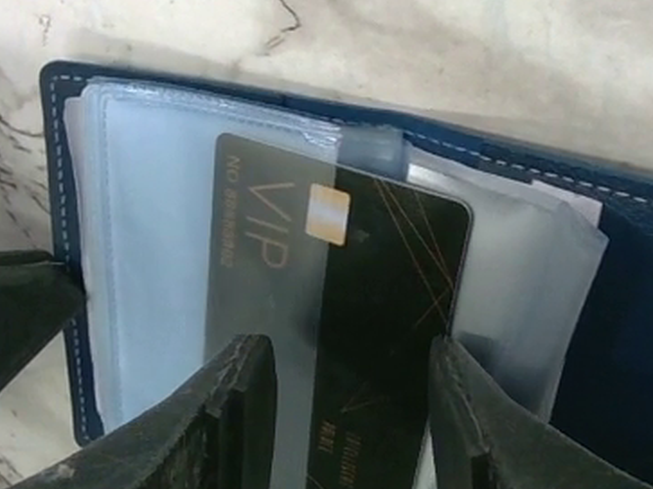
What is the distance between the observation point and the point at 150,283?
0.176m

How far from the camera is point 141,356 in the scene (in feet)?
0.608

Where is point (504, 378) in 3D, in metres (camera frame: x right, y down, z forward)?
(0.033, 0.025, 0.143)

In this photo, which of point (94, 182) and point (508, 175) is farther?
point (94, 182)

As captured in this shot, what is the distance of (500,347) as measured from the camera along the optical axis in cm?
14.1

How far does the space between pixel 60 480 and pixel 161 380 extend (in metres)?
0.104

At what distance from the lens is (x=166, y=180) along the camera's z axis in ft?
0.536

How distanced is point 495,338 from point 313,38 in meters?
0.067

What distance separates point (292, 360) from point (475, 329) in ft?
0.138

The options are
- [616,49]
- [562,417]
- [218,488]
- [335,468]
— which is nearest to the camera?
[218,488]

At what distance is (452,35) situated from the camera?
0.139 meters

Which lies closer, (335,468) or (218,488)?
(218,488)

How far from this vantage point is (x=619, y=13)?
12.4 cm

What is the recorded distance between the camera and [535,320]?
137 millimetres

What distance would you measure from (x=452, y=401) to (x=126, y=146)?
0.092m

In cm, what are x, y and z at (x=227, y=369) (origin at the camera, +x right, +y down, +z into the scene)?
(-1.5, 2.0, 12.4)

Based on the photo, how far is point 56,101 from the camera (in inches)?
7.06

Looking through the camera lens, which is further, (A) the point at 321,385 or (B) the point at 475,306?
(A) the point at 321,385

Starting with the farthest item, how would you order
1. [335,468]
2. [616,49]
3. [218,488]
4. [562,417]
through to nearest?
[335,468] → [562,417] → [616,49] → [218,488]

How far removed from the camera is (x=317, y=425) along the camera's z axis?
168 millimetres

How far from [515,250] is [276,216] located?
0.047 m

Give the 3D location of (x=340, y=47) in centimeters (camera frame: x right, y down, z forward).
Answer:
(0.3, -3.8, 15.1)
